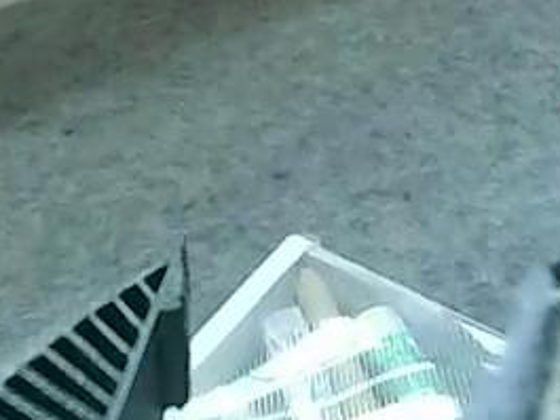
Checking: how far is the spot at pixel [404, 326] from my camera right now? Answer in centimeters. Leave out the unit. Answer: 33
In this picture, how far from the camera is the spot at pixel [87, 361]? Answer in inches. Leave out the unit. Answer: 4
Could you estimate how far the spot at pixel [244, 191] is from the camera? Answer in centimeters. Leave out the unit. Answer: 39
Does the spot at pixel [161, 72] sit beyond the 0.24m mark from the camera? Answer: yep
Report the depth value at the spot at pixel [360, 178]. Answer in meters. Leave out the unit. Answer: 0.39
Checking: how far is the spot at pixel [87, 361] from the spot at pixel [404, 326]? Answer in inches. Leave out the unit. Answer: 9
